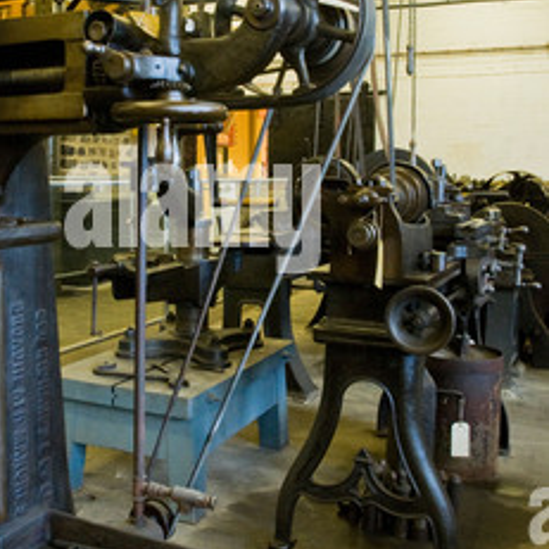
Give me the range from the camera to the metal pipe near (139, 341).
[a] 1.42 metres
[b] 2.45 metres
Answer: b
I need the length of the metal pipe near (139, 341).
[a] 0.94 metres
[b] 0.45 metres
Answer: a
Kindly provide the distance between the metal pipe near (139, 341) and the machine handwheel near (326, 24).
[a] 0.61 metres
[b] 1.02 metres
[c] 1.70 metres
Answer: b
